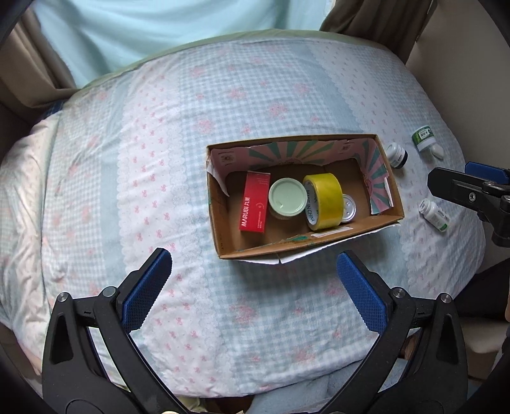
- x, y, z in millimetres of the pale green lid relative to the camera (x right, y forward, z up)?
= (56, 337, 3)
